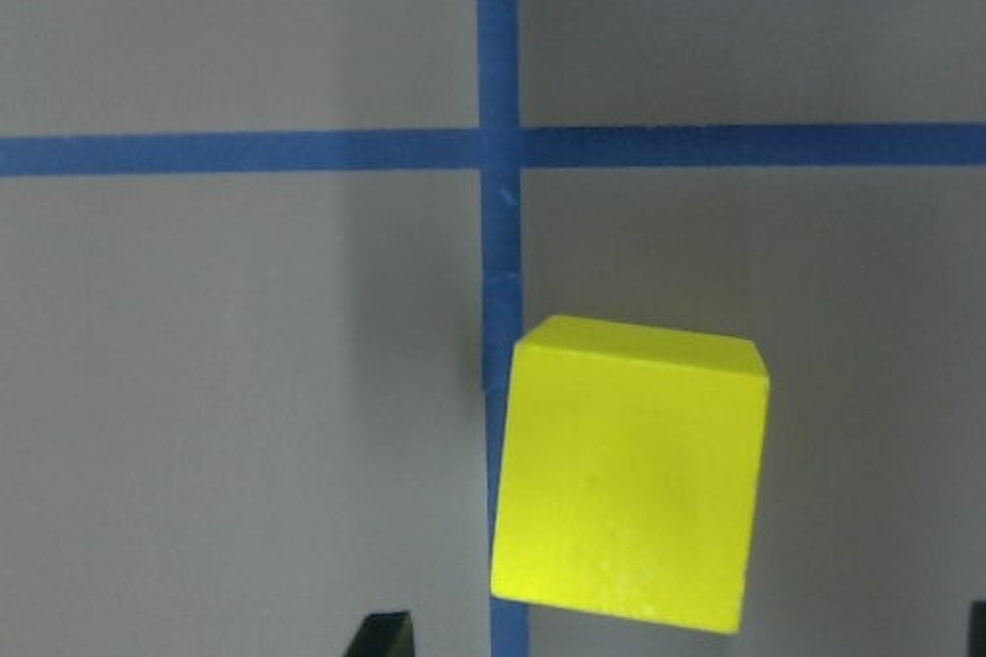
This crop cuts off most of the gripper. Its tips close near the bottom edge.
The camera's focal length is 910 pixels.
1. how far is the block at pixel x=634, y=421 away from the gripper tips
about 3.8 cm
